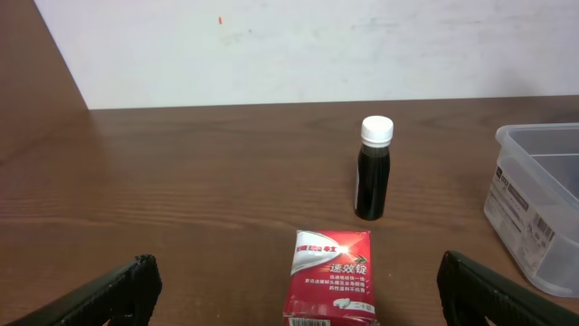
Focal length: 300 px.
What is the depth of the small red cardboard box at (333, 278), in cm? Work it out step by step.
True span: about 5.7 cm
Opposite edges: (290, 278), (372, 278)
Span in the image = 372 - 290 = 82 px
Distance = focal length * true span / span in the image = 300 * 5.7 / 82 = 20.9 cm
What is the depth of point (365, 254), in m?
0.221
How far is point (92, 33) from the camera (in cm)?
55.2
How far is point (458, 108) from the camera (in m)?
0.535
